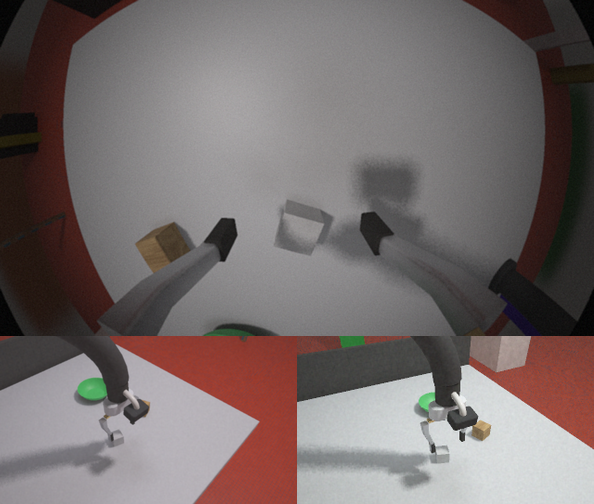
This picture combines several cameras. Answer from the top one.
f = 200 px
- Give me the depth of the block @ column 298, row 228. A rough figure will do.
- roughly 6 in
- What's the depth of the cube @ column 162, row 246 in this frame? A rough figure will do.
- roughly 6 in
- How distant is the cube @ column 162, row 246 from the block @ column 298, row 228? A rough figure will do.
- roughly 5 in
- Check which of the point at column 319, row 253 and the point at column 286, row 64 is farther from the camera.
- the point at column 319, row 253
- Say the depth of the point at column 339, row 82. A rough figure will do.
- roughly 7 in
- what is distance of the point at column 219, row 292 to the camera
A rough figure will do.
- roughly 8 in
